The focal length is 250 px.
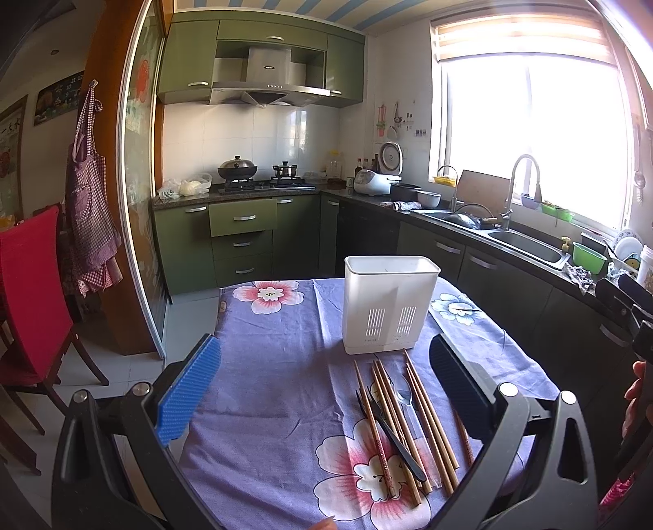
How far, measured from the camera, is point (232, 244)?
5.720ft

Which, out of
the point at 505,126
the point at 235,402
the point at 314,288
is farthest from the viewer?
the point at 505,126

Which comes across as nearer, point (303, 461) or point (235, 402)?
point (303, 461)

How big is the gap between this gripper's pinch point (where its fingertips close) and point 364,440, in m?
0.23

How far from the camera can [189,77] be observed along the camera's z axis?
48.67 inches

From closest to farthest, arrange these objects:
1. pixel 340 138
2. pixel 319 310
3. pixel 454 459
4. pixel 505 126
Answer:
pixel 454 459, pixel 319 310, pixel 505 126, pixel 340 138

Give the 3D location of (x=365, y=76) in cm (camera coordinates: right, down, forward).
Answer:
(37.8, -176.6, 180.5)

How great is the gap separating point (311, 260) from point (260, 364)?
175.8 cm

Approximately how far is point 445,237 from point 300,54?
6.613 feet

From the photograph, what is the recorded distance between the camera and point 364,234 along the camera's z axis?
1.50 meters

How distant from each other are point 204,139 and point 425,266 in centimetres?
216.3

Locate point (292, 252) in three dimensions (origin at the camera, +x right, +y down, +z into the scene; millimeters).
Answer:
(-257, -117, 2008)

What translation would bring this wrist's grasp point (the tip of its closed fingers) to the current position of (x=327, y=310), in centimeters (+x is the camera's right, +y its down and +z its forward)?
(0.6, 5.8, 39.8)

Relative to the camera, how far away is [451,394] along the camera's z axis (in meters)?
0.08

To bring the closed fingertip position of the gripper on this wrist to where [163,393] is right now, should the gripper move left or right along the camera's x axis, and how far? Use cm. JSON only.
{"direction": "left", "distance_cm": 5.6}

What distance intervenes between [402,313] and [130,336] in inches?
58.08

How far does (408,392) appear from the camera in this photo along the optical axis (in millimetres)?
328

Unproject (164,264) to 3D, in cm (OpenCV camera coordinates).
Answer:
(-116.0, -2.0, 155.6)

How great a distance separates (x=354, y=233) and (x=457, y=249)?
0.77m

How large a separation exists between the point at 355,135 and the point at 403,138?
58.6 centimetres

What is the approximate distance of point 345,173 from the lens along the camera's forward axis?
2.38 m

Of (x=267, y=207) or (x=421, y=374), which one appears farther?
(x=267, y=207)

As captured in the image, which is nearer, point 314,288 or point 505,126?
point 314,288

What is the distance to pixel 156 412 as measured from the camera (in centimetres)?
5.8

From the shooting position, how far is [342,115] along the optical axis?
2.25 m

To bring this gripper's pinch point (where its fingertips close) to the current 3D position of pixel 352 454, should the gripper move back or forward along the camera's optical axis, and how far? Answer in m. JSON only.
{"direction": "forward", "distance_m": 0.106}

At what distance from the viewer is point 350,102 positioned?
2.00m
